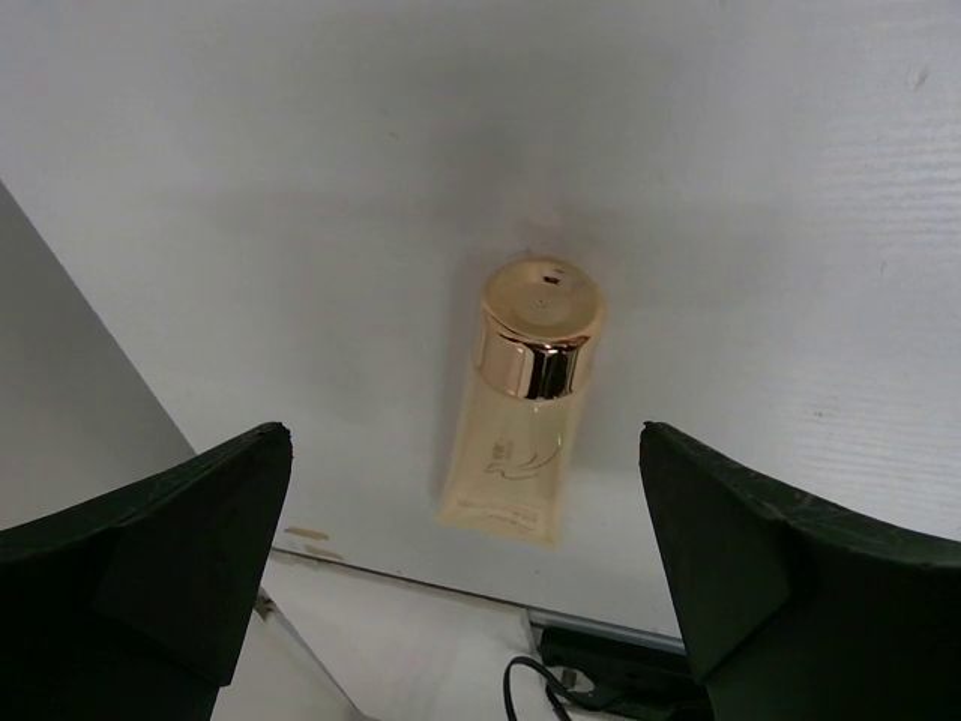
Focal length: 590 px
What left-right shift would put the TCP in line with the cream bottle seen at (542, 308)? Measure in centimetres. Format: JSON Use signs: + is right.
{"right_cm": 2.0}
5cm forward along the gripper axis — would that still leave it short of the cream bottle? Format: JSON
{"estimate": false}
